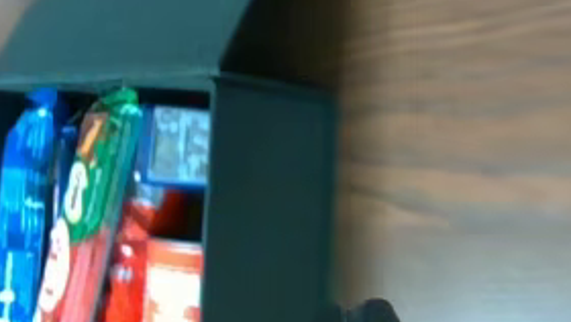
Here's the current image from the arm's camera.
the spot at pixel (217, 29) camera range = 277 millimetres.
the spot at pixel (137, 233) camera range = 328 millimetres.
the spot at pixel (68, 106) camera range = 380 millimetres.
the spot at pixel (268, 153) camera range = 295 millimetres.
